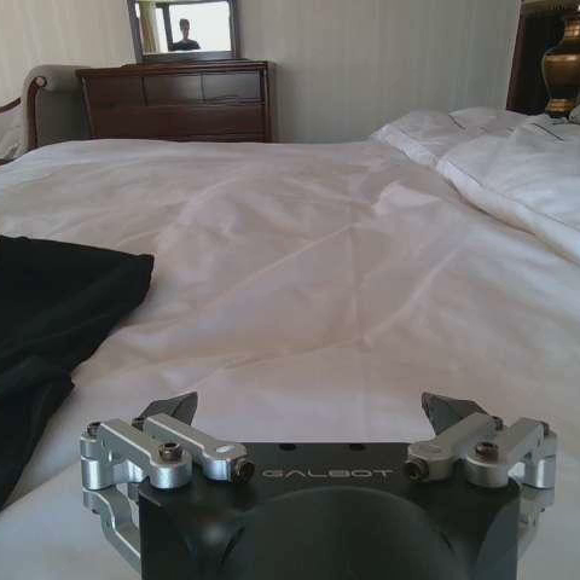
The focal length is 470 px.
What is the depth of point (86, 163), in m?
1.115
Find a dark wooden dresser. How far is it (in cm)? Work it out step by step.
Position in the image: (179, 102)
Edges: (85, 101), (270, 101)
Size in pixels = 270 − 85 = 185 px
True size ≈ 113.3 cm
Depth = focal length × true size / size in pixels = 470 × 113.3 / 185 = 287.8 cm
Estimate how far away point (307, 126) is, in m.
3.304
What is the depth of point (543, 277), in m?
0.449
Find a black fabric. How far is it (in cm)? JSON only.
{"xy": [7, 314], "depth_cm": 45.2}
